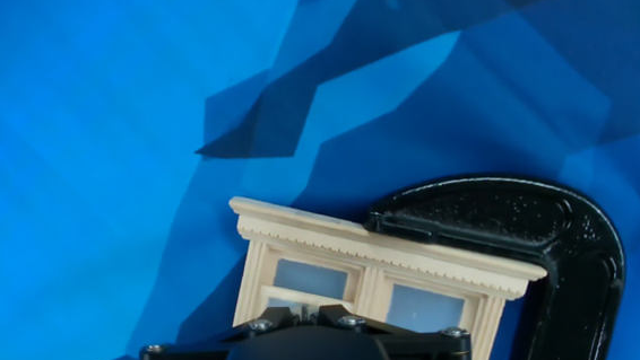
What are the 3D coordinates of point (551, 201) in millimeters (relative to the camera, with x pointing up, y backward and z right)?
(-11, -266, 119)

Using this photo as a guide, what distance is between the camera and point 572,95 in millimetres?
271

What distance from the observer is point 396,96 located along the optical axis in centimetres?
27.4

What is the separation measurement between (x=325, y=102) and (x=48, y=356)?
0.715 ft

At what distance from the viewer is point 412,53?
272 millimetres

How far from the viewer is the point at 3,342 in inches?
11.68

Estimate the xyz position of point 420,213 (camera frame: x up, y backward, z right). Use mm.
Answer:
(-18, -269, 53)

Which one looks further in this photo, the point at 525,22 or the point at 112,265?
the point at 112,265

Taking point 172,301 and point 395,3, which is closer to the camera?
point 395,3

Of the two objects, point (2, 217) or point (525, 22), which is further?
point (2, 217)

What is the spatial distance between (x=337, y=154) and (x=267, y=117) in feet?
0.142

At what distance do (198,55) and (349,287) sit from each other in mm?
151

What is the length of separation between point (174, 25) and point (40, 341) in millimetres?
198

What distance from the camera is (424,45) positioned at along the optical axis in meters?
0.271

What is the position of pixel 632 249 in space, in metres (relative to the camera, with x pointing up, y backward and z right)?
(-0.038, -0.277, 0.167)

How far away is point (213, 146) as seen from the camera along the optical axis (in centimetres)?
28.1

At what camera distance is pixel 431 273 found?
27.0 cm

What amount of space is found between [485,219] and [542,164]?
0.141 feet

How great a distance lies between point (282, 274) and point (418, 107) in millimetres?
118

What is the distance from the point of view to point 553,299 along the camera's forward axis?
27.1 cm

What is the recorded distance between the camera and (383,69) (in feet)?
0.897
